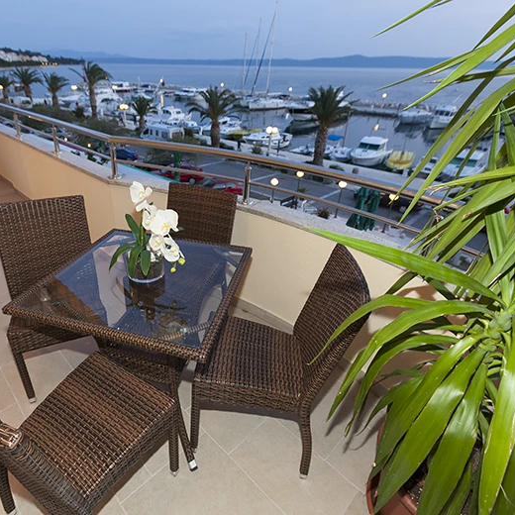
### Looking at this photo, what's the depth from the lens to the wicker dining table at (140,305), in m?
1.171

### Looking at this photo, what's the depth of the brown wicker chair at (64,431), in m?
1.000

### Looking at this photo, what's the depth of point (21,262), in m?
1.414

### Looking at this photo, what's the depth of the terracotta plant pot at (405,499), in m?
0.928

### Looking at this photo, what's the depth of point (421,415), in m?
0.687

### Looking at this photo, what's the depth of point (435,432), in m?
0.678

